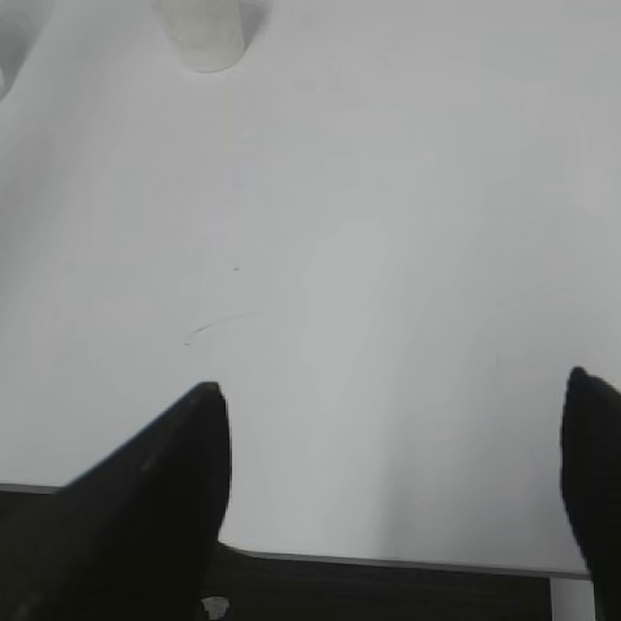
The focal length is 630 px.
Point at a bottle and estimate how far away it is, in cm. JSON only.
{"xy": [204, 27], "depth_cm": 47.4}
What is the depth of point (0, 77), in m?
0.50
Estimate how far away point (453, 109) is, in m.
0.47
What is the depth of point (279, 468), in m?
0.33
